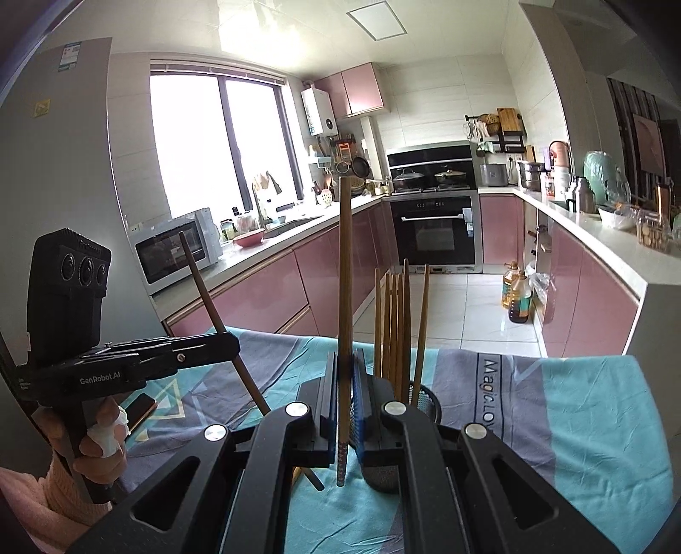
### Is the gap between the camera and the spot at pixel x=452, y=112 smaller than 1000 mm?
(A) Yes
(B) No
B

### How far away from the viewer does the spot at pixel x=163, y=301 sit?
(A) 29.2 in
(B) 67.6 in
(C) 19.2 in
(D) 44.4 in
A

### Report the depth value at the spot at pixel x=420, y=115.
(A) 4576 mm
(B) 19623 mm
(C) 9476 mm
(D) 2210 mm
D

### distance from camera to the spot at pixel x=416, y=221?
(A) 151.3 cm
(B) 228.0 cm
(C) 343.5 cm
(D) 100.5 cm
B

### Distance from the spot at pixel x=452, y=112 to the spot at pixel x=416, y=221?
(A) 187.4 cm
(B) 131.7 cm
B

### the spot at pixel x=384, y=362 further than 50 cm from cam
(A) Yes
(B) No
B

